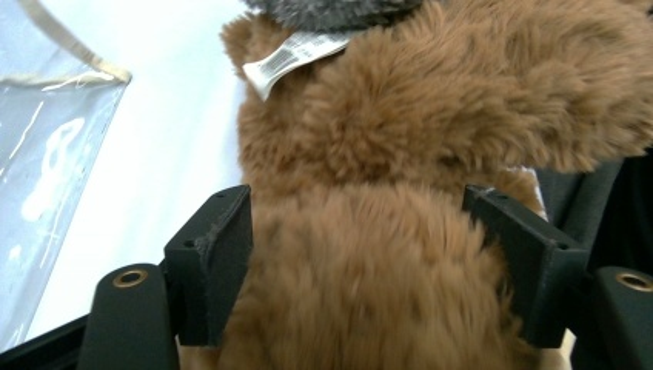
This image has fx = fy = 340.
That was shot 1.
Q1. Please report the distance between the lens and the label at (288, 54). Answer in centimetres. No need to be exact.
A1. About 15 cm.

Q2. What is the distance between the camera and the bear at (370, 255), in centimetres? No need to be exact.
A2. About 9 cm.

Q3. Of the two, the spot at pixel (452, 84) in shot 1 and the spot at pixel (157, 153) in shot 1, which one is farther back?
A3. The spot at pixel (157, 153) in shot 1.

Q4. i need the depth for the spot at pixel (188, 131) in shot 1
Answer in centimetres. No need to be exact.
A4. About 25 cm.

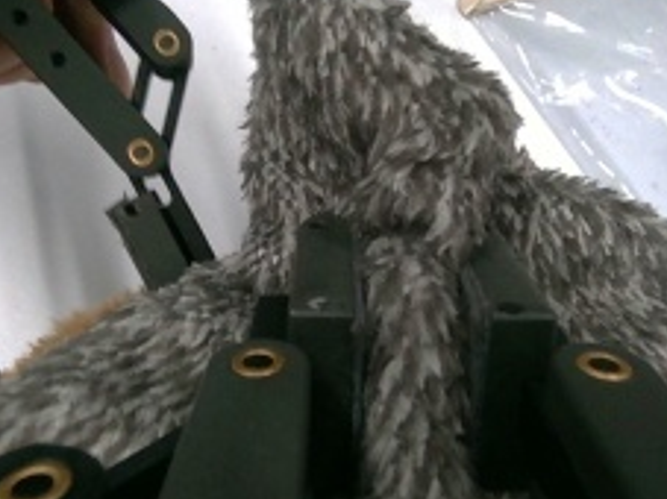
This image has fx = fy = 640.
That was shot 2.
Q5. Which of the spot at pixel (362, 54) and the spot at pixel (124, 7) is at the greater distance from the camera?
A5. The spot at pixel (124, 7).

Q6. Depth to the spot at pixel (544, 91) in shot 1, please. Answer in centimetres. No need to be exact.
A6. About 11 cm.

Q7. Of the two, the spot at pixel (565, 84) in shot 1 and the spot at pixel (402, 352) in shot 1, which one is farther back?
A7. The spot at pixel (565, 84) in shot 1.

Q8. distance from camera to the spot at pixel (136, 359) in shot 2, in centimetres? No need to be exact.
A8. About 8 cm.

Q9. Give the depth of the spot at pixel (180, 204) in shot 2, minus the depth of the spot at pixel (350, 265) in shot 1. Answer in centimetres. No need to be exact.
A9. 4 cm.

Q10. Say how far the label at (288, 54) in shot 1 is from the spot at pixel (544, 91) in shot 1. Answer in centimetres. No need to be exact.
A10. About 10 cm.

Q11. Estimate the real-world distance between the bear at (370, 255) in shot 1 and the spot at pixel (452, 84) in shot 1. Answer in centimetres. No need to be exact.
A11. About 9 cm.

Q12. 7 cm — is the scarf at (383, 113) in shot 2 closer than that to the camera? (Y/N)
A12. N.

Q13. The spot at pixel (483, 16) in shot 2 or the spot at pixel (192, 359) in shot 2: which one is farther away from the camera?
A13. The spot at pixel (483, 16) in shot 2.

